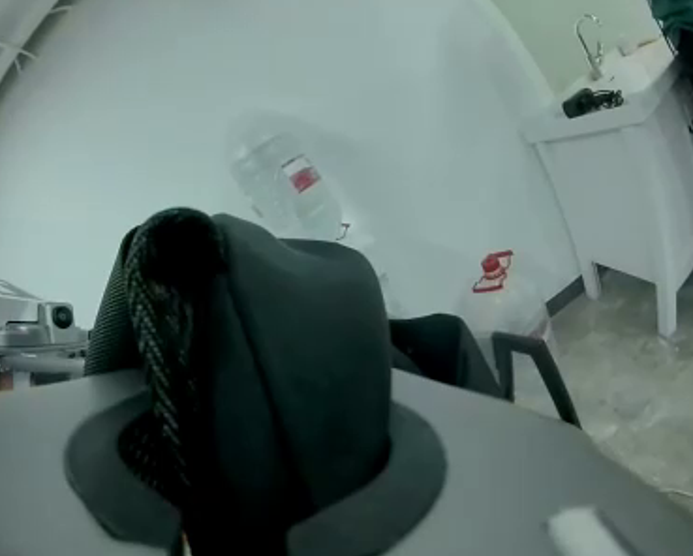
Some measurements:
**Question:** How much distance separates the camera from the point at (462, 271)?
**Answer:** about 118.5 centimeters

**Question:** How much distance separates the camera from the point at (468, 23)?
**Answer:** about 86.9 centimeters

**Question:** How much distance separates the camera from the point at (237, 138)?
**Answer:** about 78.8 centimeters

